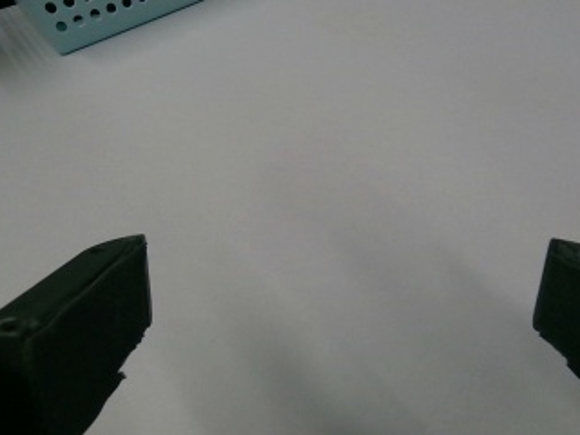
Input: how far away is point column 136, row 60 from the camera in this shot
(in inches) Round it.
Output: 13
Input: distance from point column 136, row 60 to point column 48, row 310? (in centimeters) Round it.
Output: 32
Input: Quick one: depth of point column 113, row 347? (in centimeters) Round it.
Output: 8
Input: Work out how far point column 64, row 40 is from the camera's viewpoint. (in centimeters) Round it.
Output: 35
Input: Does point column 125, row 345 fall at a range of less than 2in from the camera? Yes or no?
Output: No
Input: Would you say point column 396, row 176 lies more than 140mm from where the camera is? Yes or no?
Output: Yes
